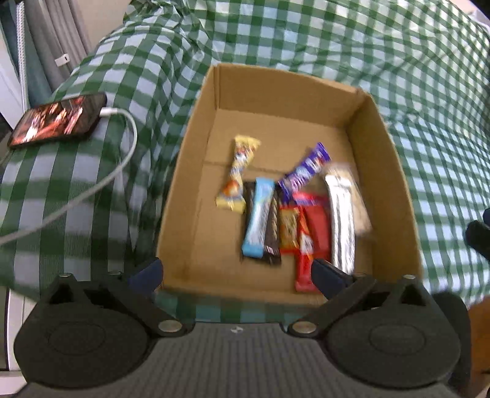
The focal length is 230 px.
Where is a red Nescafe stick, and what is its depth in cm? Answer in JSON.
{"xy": [304, 248], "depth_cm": 28.4}
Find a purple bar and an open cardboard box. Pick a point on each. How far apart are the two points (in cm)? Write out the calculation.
Purple bar: pixel (304, 171), depth ~ 32.9 cm
Open cardboard box: pixel (196, 171), depth ~ 30.5 cm
Gap in the image plane ~ 15.6 cm
Depth gap = 32.9 - 30.5 = 2.4 cm
Total distance = sqrt(gap in the image plane**2 + depth gap**2) = sqrt(15.6**2 + 2.4**2) = 15.8 cm
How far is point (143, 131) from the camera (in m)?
0.301
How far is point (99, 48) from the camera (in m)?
0.304
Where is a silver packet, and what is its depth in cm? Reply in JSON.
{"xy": [340, 220], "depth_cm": 28.0}
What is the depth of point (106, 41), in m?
0.317
